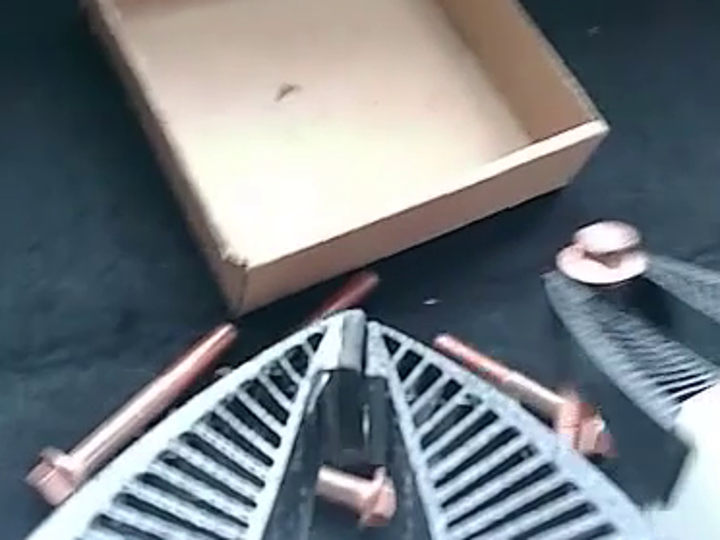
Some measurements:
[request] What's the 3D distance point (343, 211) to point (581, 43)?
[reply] About 16.7 cm
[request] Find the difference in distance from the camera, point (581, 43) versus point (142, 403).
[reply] About 14.4 cm
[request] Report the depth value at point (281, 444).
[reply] About 10.5 cm
